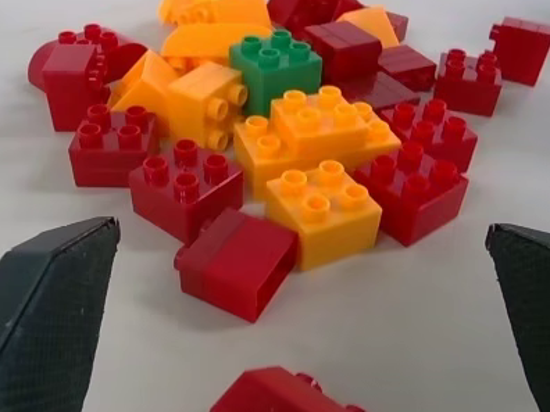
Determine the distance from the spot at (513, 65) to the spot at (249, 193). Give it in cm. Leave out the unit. 18.9
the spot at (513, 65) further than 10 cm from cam Yes
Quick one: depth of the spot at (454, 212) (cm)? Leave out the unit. 21.2
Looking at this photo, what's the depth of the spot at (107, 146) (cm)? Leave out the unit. 21.1
